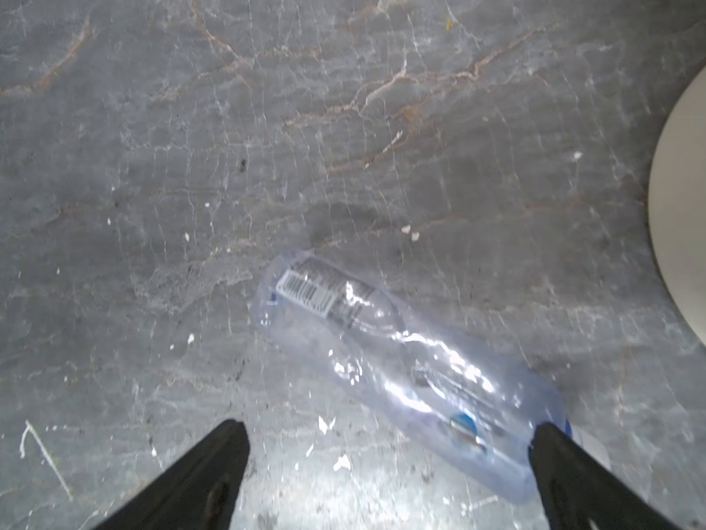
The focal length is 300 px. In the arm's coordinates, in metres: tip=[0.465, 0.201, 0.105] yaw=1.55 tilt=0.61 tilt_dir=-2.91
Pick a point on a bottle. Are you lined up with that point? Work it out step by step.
Bottle: pixel (461, 398)
Going straight down, the gripper lands at: (401, 396)
Gap right in the picture ≈ 0.027 m
Gap up in the picture ≈ 0.001 m
Picture right, in the arm's axes = (cos(yaw), sin(yaw)) = (cos(1.55), sin(1.55)) = (0.021, 1.000)
Picture up, in the arm's axes = (-sin(yaw), cos(yaw)) = (-1.000, 0.021)
Move = gap right · picture right + gap up · picture up = 0.027 · (0.021, 1.000) + 0.001 · (-1.000, 0.021) = (0.000, 0.027) m
Goal = tip + move = (0.465, 0.201) + (0.000, 0.027) = (0.465, 0.228) m
Length of the move = √(0.000² + 0.027²) = 0.027 m
Lined up (within 0.02 m)? 0.027 ≥ 0.02, so no
